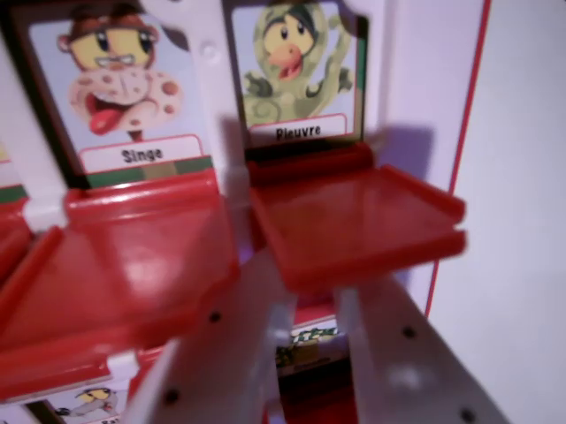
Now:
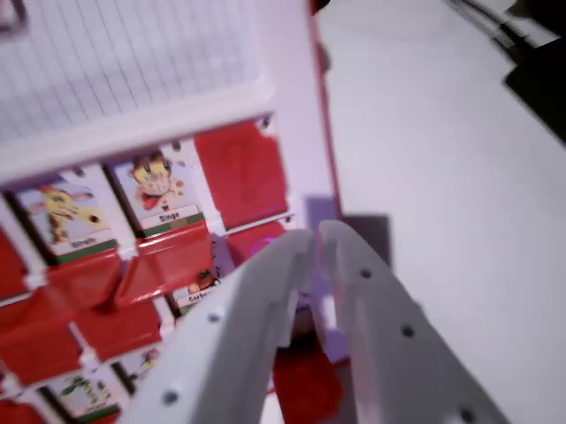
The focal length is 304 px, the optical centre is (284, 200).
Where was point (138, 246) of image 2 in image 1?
[69, 206]
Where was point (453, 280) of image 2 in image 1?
[524, 300]
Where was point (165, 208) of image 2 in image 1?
[136, 135]
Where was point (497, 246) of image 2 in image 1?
out of view
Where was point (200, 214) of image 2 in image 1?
[205, 158]
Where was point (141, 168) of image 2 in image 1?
[90, 35]
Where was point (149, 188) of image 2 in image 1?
[104, 86]
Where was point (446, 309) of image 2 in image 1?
[514, 338]
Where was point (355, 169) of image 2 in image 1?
hidden
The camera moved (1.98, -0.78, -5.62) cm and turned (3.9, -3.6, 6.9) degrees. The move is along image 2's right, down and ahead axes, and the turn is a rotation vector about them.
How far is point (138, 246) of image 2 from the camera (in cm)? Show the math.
In image 1: (69, 206)
Lens distortion: small
Corrected for the turn = (69, 206) rotated by (-3.9, 3.6, -6.9) degrees = (99, 250)
Parallax in x = 99 − 138 = -39 px
Pixels from centre = 99 − 284 = -185 px
Depth = (focal length × move right − pixels from centre × move ahead) / parallax = (304 × 1.98 − (-185) × (-5.62)) / (-39) = (601.92 − 1039.7) / (-39) = -437.78 / (-39) = 11.2 cm
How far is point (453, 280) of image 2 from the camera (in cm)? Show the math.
In image 1: (524, 300)
Lens distortion: small
Corrected for the turn = (524, 300) rotated by (-3.9, 3.6, -6.9) degrees = (575, 296)
Parallax in x = 575 − 453 = 122 px
Pixels from centre = 575 − 284 = 291 px
Depth = (focal length × move right − pixels from centre × move ahead) / parallax = (304 × 1.98 − 291 × (-5.62)) / 122 = (601.92 − (-1635.42)) / 122 = 2237.34 / 122 = 18.3 cm
